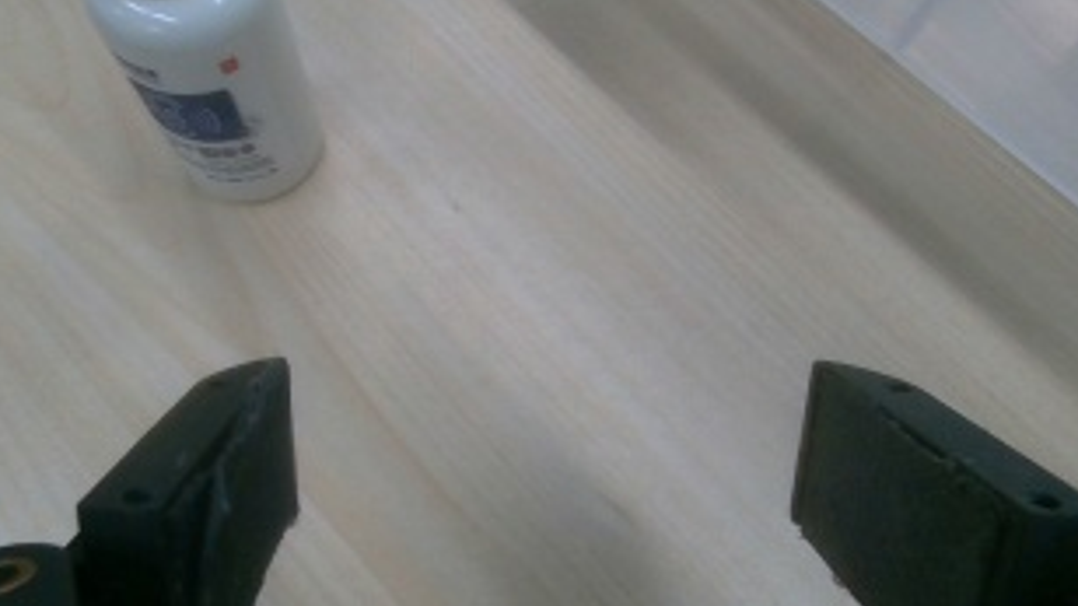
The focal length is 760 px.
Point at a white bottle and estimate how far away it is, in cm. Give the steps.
Position in the image: (190, 15)
Edge pixels: (131, 79), (289, 33)
Size in pixels = √((289 − 131)² + (79 − 33)²) = 165 px
Physical size ≈ 2.7 cm
Depth = focal length × physical size ÷ size in pixels = 760 × 2.7 ÷ 165 = 12.4 cm
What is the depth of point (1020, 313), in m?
0.159
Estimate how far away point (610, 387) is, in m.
0.153
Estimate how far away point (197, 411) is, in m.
0.084
